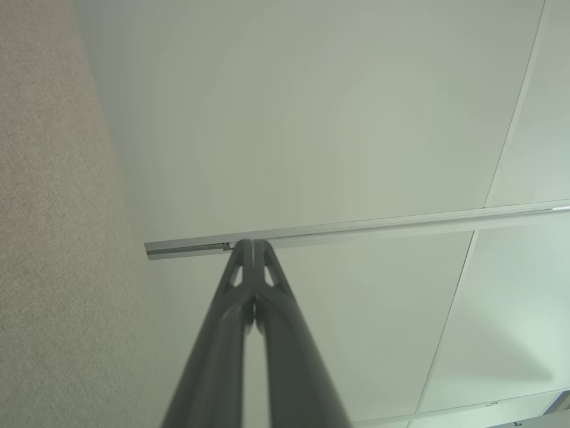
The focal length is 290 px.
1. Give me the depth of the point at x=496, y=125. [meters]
approximately 0.838 meters
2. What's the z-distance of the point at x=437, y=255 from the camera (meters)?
approximately 1.013 meters
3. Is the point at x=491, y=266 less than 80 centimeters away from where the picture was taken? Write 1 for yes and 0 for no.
0
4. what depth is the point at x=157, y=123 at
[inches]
approximately 26.1 inches
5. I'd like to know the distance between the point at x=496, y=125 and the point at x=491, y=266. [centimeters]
approximately 51.3 centimeters
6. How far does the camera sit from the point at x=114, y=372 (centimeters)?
approximately 28.6 centimeters
